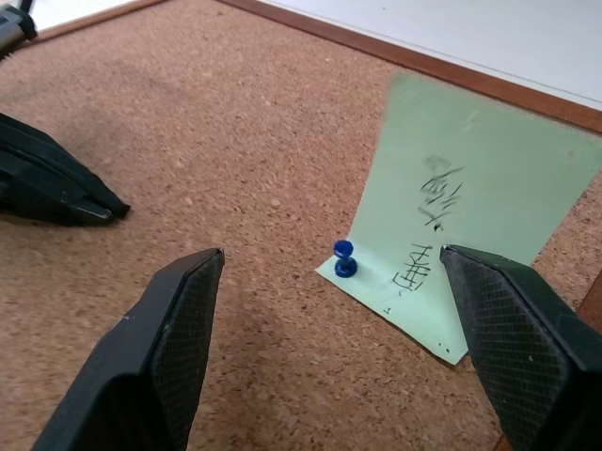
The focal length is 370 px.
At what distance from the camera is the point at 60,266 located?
13.2 cm

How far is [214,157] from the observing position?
6.60 inches

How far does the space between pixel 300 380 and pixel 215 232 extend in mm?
63

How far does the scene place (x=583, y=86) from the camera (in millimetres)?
215

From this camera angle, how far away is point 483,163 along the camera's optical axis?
0.089 metres

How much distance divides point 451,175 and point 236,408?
0.083 meters

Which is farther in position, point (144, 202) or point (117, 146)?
point (117, 146)

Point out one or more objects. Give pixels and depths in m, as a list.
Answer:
- green note (469, 188): 0.094 m

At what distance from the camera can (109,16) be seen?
0.294m

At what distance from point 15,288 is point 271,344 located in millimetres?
93

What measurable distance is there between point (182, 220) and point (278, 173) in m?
0.044

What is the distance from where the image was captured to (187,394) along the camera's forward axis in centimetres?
7.2

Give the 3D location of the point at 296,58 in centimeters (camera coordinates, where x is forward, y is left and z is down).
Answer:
(22.9, 0.0, -10.4)

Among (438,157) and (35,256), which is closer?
(438,157)

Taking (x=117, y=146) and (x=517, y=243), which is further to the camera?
(x=117, y=146)

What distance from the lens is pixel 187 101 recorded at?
7.93 inches

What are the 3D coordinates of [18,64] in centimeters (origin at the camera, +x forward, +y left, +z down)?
(24.9, 19.0, -11.1)

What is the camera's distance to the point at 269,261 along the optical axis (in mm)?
128
